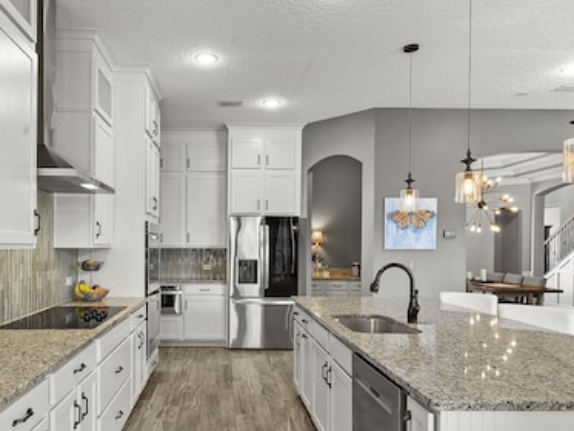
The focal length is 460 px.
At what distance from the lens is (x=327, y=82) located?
4.59m

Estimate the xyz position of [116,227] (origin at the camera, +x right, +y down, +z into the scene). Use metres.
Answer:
(-1.54, 0.10, 3.93)

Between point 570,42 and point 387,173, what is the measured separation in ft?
6.74

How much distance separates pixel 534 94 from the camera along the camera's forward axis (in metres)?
5.34

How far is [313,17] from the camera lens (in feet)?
10.8

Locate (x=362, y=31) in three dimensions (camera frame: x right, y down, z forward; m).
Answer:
(0.52, -1.32, 3.56)

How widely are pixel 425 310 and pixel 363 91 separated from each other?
2474 millimetres

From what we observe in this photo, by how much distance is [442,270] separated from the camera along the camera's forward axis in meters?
5.64

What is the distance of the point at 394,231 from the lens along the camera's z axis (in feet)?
18.2

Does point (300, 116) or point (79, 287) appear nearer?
point (79, 287)

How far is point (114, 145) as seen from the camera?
12.9 feet

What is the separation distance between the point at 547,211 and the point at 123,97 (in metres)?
11.2

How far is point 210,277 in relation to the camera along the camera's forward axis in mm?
6107

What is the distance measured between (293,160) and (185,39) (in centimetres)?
264

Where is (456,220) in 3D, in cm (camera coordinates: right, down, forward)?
(193, 9, 570)

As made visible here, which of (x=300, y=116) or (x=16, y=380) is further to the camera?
(x=300, y=116)

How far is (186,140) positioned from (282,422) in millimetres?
3863

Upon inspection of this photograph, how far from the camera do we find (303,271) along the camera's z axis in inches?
239

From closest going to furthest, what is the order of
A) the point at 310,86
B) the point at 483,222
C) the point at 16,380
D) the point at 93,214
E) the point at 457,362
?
the point at 16,380, the point at 457,362, the point at 93,214, the point at 310,86, the point at 483,222

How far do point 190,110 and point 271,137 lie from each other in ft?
3.79

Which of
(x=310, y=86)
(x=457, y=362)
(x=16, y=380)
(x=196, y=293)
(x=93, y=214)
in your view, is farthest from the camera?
(x=196, y=293)

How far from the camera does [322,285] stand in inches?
264

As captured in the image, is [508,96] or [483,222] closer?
[508,96]
